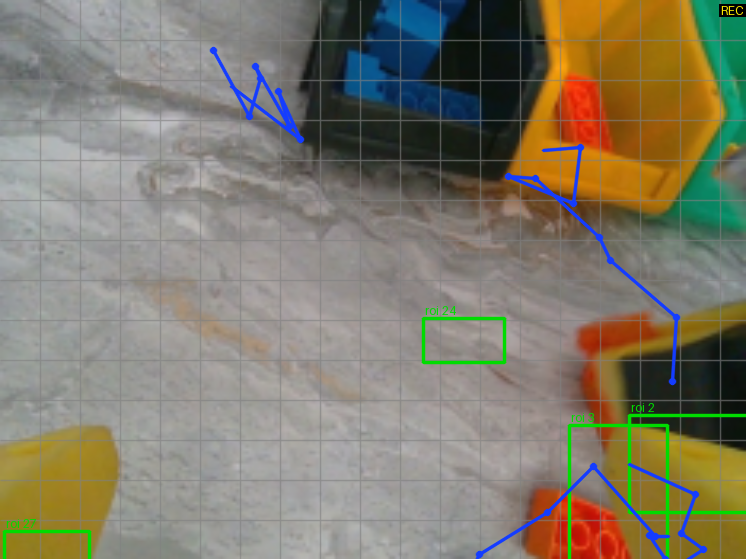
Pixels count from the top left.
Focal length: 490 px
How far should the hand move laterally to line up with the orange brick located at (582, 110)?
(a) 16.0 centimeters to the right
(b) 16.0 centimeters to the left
a
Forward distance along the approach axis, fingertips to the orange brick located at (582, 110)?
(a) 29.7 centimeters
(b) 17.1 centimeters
a
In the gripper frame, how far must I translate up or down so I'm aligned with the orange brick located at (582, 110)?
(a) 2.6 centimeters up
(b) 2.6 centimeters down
a
